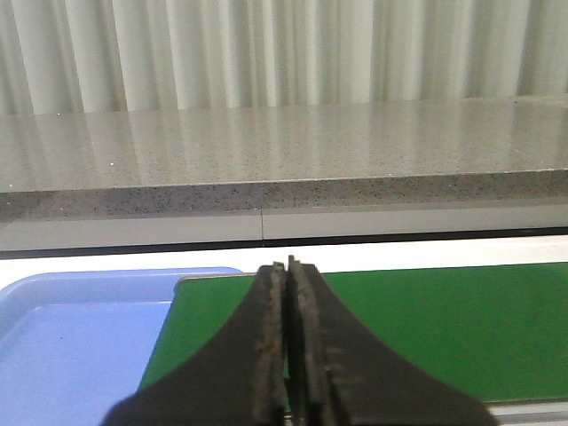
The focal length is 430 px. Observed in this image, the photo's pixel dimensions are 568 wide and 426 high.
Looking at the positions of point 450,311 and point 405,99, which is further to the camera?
point 405,99

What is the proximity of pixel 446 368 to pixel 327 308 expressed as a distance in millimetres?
230

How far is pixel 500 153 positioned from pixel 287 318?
60.4 centimetres

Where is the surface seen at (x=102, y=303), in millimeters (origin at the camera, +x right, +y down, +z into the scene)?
(-195, 118, 468)

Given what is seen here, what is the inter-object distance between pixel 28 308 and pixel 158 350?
231mm

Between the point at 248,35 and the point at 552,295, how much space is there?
877 mm

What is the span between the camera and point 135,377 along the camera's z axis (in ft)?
1.210

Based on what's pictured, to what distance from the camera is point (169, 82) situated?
1.058 metres

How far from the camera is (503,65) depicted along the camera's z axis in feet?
3.514

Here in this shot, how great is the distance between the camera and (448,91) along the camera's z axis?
1.091 m

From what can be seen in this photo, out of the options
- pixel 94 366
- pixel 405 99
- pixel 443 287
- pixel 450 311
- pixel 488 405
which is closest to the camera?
pixel 488 405

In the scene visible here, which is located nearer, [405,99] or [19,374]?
[19,374]

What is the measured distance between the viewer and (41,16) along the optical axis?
100.3 cm

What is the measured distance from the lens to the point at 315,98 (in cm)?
107.5

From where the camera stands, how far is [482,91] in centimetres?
109.0

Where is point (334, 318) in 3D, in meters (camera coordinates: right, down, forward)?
(0.010, 0.024, 0.084)

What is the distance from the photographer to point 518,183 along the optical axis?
1.837 feet
